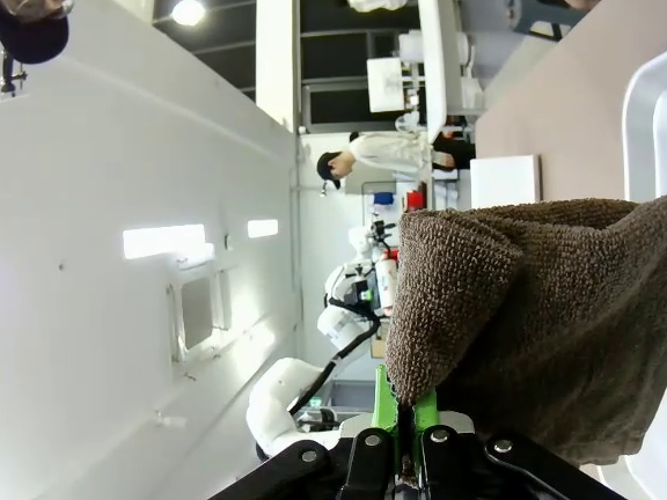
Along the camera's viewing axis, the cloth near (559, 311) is 11 centimetres out.
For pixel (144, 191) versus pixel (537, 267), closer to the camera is pixel (537, 267).
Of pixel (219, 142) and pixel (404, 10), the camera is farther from pixel (404, 10).
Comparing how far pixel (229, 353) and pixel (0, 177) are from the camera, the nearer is pixel (0, 177).
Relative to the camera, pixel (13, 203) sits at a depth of 138 centimetres.
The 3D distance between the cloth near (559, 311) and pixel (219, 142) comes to 368 centimetres.
